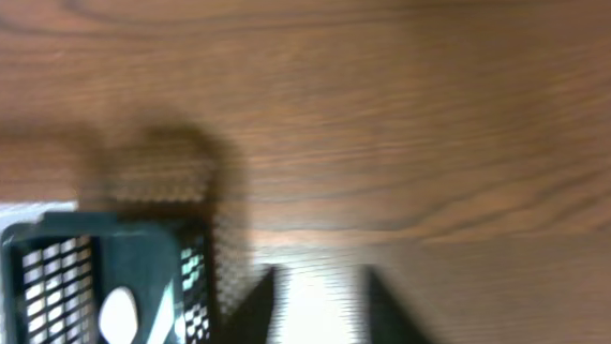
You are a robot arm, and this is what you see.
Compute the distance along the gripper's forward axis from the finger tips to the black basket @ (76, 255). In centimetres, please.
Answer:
16.3 centimetres.
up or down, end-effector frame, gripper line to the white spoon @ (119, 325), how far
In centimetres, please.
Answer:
Down 19.7 centimetres.
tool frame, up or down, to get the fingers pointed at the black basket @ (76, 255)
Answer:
Down.
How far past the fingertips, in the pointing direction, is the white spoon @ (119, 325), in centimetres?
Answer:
15.4 centimetres.
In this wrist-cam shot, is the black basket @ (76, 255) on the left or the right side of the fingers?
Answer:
Left.
